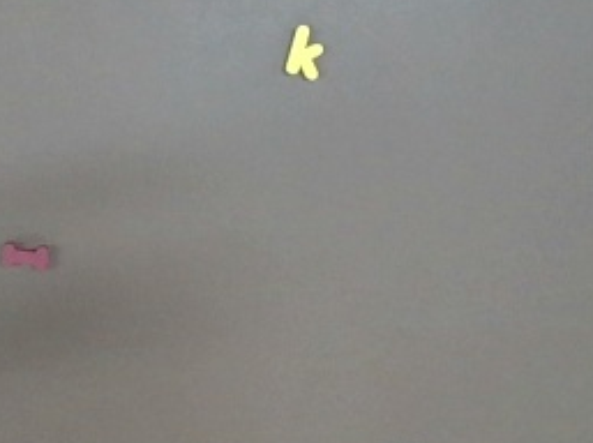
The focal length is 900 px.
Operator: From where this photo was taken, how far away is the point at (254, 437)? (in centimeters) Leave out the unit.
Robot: 65.2
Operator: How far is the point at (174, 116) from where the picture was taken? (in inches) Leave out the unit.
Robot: 23.7
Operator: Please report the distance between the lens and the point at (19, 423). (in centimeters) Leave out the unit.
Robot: 62.7
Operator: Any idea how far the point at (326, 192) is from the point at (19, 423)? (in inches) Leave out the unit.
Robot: 10.7
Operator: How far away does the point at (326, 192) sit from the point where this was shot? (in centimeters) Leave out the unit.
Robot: 62.5
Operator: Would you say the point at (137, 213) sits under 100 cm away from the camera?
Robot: Yes.
